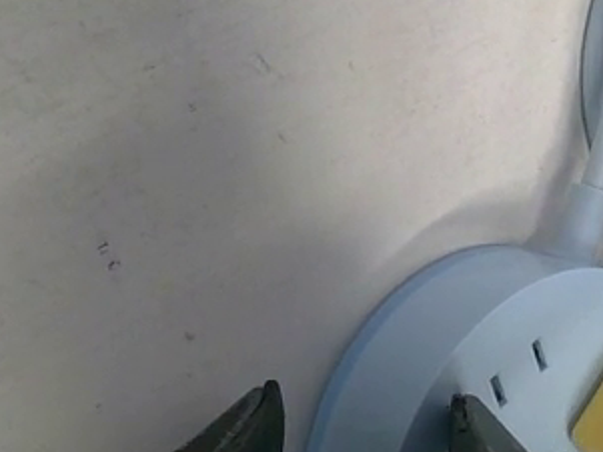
Can you tell me whether pixel [37, 423] or pixel [501, 181] is closer to the camera?
Answer:
Pixel [37, 423].
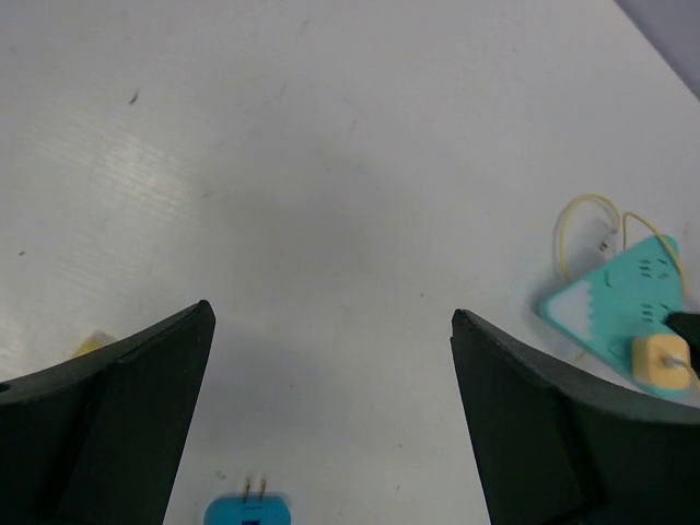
Can you tell me whether pixel [136, 185] or pixel [548, 234] is closer to the camera?
Answer:
Pixel [136, 185].
